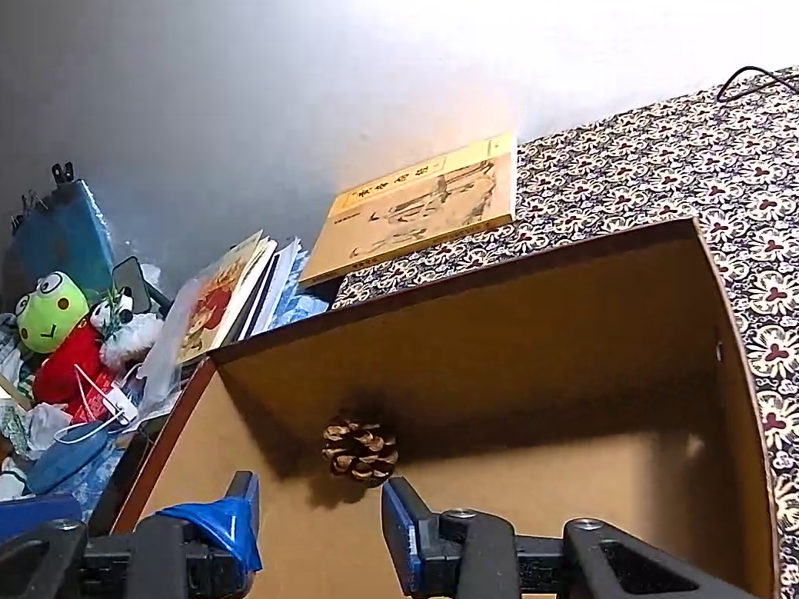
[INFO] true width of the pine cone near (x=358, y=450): 2.0 inches
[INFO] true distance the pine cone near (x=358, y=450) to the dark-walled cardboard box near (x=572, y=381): 5.4 inches
